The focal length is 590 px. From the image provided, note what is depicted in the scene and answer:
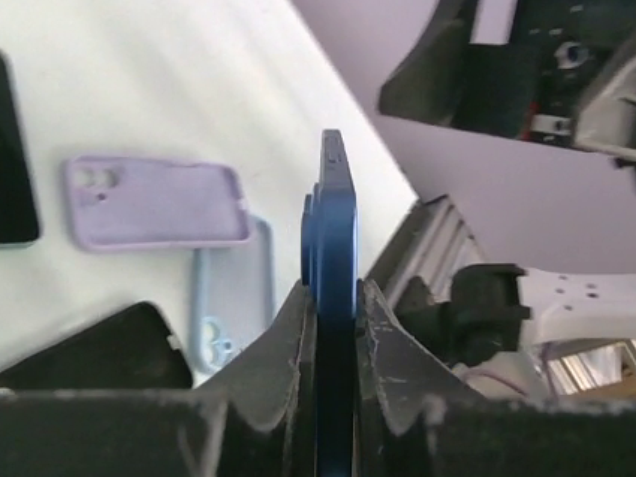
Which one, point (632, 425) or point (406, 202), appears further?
point (406, 202)

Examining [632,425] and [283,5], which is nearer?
[632,425]

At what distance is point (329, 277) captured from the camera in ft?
0.359

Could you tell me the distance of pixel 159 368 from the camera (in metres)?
0.417

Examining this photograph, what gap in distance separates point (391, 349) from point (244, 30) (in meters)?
0.624

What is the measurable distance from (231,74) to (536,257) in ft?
1.786

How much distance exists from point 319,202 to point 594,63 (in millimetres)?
233

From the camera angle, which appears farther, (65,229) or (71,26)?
(71,26)

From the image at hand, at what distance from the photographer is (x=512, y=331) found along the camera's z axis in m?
0.545

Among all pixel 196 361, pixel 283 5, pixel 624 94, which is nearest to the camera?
pixel 624 94

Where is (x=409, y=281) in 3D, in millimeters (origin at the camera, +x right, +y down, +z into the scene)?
(111, 52, 710)

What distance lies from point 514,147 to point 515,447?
83.5cm

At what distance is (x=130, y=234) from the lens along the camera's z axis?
0.438 meters

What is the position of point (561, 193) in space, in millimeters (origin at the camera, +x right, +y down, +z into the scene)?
(349, -64, 817)

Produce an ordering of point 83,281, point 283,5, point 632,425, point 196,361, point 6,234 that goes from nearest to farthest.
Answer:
point 632,425, point 6,234, point 83,281, point 196,361, point 283,5

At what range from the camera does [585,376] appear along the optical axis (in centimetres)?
101.2

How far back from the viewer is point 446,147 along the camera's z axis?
33.36 inches

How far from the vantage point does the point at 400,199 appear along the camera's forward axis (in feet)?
2.564

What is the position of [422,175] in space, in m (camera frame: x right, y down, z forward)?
(0.160, -0.096, 0.883)

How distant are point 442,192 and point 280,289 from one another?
430mm

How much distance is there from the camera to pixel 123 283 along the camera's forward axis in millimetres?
427

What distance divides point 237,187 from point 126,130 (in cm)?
10.4

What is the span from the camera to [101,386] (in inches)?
15.06
